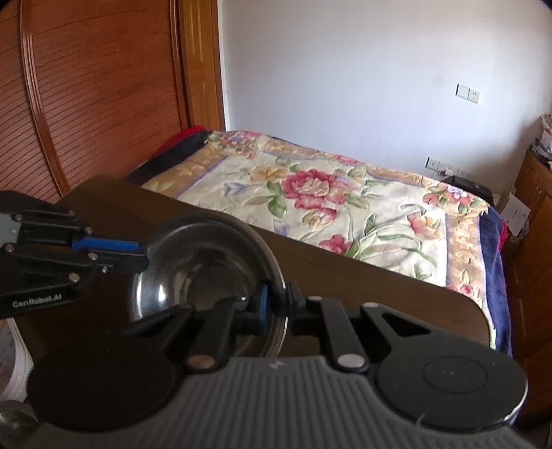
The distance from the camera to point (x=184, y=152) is 1.06 meters.
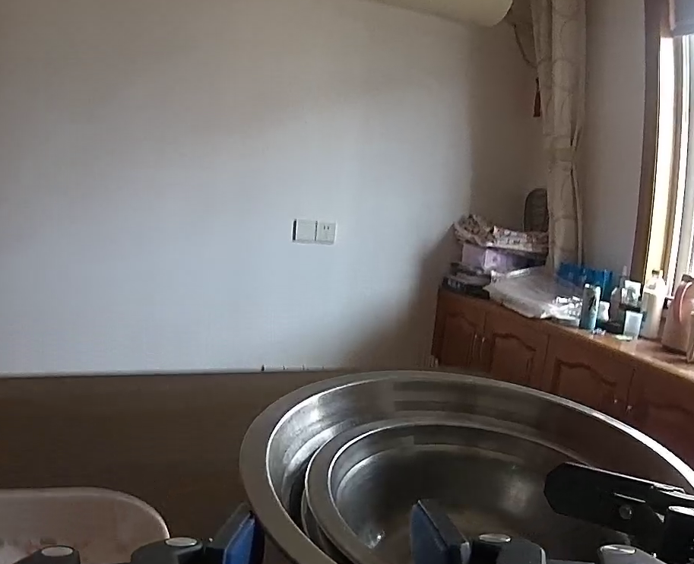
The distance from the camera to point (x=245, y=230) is 2.10 meters.
